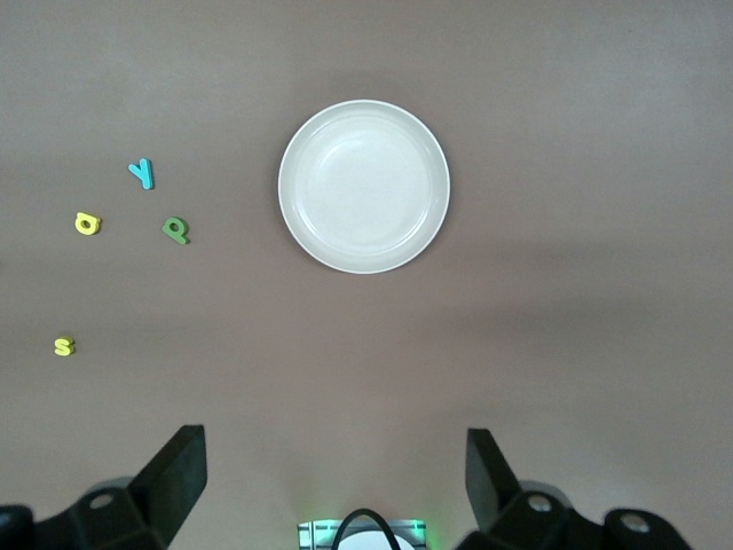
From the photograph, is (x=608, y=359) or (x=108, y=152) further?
(x=608, y=359)

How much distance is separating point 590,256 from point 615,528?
20.66 inches

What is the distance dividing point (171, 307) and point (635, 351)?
62.3cm

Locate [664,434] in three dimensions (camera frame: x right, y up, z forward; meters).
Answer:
(0.428, -0.229, 0.636)

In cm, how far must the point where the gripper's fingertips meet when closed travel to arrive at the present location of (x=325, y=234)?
39.7

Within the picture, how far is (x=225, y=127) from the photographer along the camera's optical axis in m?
0.513

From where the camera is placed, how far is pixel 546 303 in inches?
22.74

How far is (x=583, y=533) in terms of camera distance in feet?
0.330

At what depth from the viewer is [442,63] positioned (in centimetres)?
49.6

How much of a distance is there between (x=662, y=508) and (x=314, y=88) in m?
0.783

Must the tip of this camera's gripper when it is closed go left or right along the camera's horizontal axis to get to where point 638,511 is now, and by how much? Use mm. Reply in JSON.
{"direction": "right", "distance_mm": 72}

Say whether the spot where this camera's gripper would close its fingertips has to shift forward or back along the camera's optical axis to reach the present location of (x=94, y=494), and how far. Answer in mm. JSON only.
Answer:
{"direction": "back", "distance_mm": 56}

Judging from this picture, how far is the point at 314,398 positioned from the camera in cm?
61.5

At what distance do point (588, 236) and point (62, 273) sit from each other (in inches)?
26.29

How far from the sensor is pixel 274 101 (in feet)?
1.657

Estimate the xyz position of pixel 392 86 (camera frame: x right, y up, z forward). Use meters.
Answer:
(0.026, 0.216, 0.502)

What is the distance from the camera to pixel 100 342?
58.8 cm

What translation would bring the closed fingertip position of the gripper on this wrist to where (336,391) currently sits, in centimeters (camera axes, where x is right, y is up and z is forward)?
(-3.5, -9.8, 44.8)

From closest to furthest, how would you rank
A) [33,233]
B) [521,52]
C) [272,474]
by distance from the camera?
1. [521,52]
2. [33,233]
3. [272,474]

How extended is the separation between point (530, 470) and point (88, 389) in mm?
642

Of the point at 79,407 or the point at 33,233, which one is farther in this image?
the point at 79,407

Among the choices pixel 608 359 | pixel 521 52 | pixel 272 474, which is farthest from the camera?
pixel 272 474

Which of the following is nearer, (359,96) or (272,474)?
(359,96)

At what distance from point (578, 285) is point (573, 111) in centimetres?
21.5

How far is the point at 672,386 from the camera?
0.614m

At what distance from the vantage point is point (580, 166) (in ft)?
1.736

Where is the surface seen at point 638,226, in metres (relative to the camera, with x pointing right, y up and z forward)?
(0.337, 0.063, 0.550)
